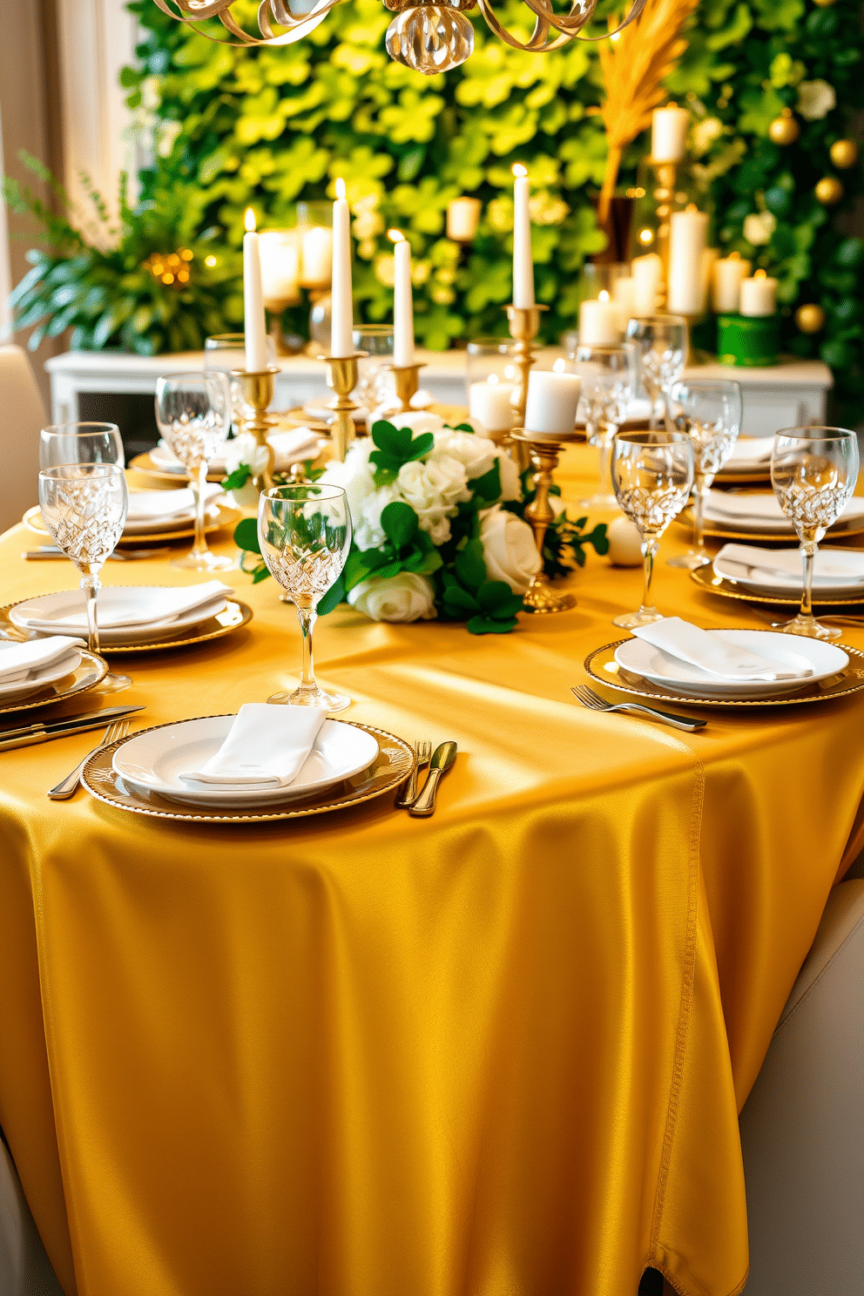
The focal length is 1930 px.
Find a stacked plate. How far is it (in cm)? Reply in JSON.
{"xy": [204, 744], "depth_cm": 197.3}
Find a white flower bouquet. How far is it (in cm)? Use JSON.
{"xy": [441, 526], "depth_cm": 237.8}
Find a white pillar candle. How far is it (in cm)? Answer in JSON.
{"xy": [340, 279], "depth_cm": 244.9}
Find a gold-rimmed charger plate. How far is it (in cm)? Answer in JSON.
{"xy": [315, 804], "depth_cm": 186.1}
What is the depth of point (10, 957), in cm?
194.0
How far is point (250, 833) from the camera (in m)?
1.855
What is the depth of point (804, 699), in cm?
207.9
